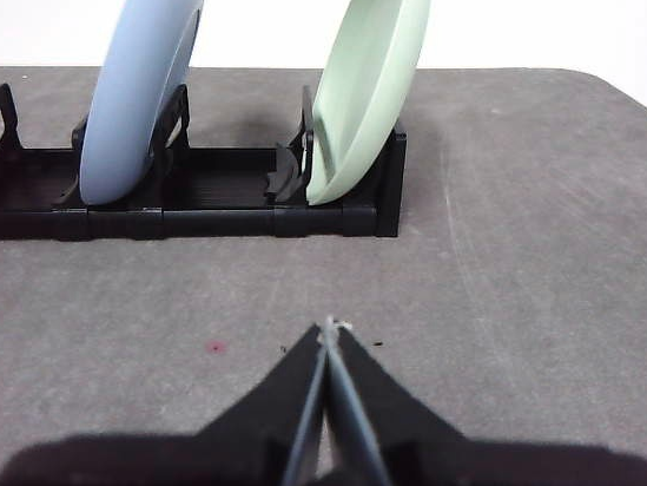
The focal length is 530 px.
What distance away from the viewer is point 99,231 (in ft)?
1.234

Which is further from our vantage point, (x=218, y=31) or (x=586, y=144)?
(x=218, y=31)

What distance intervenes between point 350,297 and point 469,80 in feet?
1.583

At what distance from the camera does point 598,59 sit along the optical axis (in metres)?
0.734

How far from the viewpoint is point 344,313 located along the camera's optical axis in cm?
31.9

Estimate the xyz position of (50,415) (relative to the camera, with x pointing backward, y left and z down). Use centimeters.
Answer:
(-25.6, 12.9, 8.1)

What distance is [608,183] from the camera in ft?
1.512

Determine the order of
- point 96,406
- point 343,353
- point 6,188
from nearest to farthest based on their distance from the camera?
point 343,353, point 96,406, point 6,188

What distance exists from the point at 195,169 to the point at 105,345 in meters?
0.205

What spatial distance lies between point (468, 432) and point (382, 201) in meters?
0.174

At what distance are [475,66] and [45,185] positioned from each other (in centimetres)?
57.3

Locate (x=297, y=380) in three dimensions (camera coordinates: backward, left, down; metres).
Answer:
(-0.098, 0.005, 0.025)

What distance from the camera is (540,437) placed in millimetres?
250

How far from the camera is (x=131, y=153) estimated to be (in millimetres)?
321

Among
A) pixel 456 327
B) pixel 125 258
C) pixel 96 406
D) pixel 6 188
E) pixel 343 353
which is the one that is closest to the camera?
pixel 343 353

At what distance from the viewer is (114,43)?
0.280 metres

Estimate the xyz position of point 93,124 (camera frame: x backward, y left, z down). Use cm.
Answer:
(-29.2, 12.5, -6.5)

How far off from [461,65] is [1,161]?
1.891ft

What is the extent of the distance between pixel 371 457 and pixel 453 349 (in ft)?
0.744

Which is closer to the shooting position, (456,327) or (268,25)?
(456,327)

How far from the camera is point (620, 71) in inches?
29.26

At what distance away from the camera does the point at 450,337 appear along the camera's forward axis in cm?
30.3

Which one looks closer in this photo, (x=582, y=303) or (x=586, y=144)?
(x=582, y=303)
